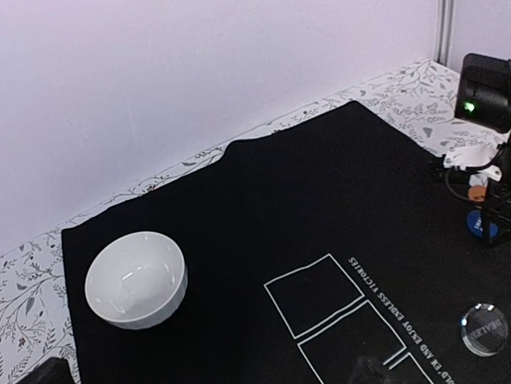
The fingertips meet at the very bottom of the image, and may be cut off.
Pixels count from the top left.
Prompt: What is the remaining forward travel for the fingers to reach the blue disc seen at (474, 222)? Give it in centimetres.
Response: 25.3 cm

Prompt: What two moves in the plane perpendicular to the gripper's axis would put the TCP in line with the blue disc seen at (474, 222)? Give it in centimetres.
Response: Right: 35.5 cm, down: 8.3 cm

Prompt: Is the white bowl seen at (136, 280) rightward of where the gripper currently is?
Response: No

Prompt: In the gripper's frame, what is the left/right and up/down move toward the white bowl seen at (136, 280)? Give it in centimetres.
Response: Left: 8.9 cm, down: 16.5 cm

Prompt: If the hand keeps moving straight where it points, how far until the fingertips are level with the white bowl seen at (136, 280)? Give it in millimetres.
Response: 262 mm

